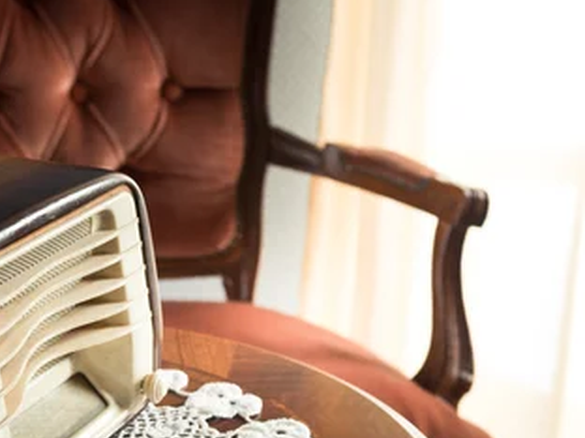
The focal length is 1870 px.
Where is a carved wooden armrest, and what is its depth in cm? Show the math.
Location: (445, 244)
Endpoints: (355, 146), (471, 382)
Span in pixels = √((471 − 355)² + (382 − 146)²) = 263 px
True span ≈ 29.7 cm
Distance = focal length × true span ÷ span in pixels = 1870 × 29.7 ÷ 263 = 211.2 cm
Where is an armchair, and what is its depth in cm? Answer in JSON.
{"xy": [158, 107], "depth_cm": 232.2}
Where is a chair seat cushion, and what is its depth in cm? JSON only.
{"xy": [351, 369], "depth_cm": 210.1}
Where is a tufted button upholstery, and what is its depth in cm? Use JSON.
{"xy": [87, 42], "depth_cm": 228.7}
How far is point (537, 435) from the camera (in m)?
2.55
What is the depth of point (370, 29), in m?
2.50
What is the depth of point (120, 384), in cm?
166.8
